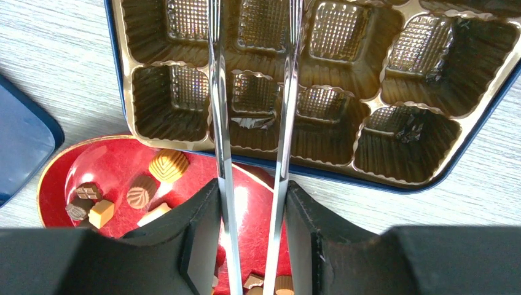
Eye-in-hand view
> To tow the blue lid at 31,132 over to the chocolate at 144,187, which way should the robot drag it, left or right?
right
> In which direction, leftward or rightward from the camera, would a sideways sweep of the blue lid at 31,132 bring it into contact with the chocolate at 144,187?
rightward
